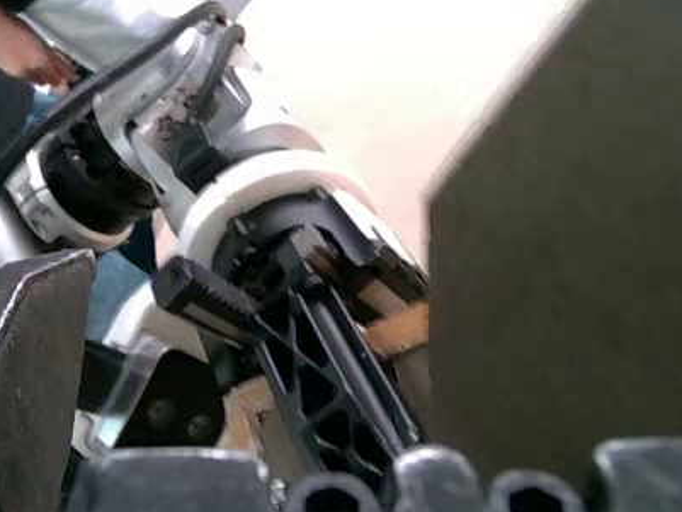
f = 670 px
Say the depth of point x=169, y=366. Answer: ~7.3in
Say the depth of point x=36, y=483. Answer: ~2.8in
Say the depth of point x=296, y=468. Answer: ~5.5in
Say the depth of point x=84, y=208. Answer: ~11.0in
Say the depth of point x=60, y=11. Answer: ~33.5in
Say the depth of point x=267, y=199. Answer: ~6.8in
